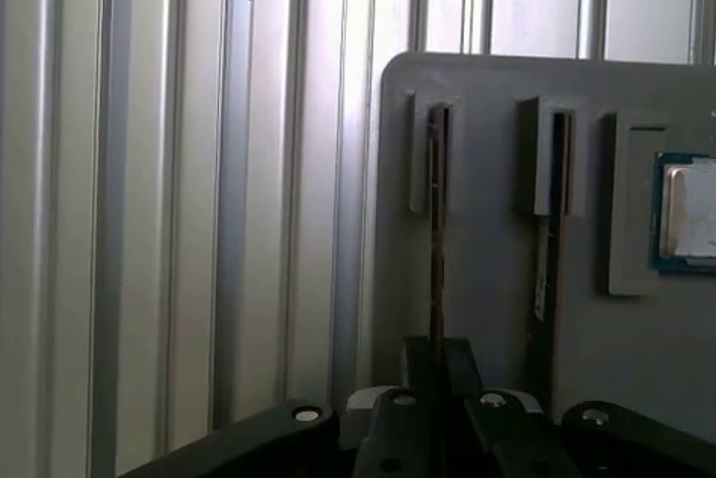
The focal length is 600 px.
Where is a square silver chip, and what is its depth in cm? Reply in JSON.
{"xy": [712, 195], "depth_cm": 18.5}
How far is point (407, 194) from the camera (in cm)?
19.3
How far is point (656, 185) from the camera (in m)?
0.186
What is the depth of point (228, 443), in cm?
9.4
